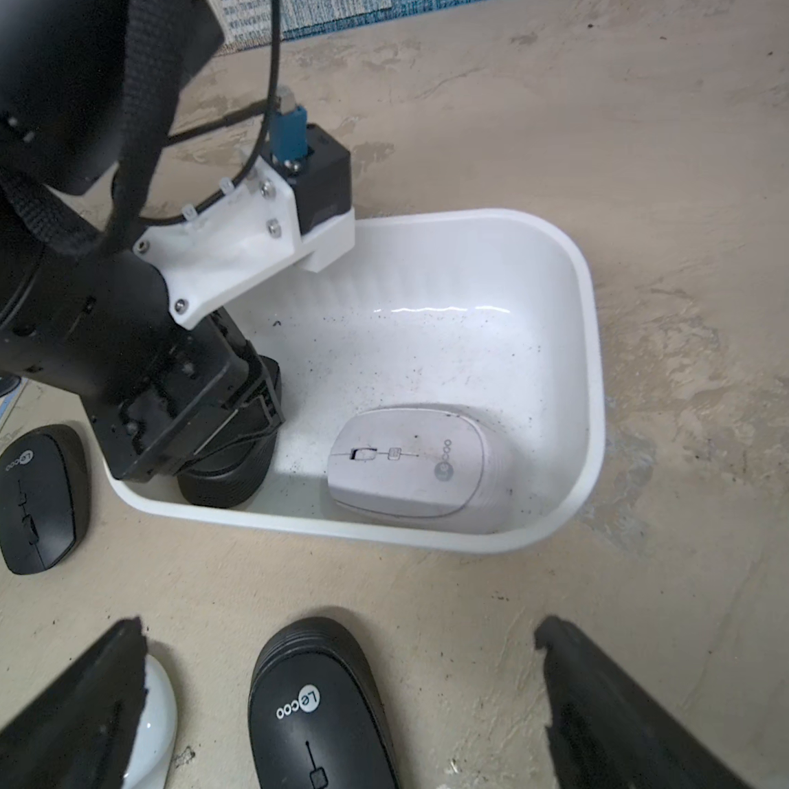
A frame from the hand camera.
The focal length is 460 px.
Would the hand remain short of the white mouse near (412, 469) following a 6.9 cm forward move along its axis?
Answer:
Yep
The white mouse near (412, 469), left or right of the fingertips, and how much (centimeters)? Round it. Number only. Positive means right.
Answer:
3
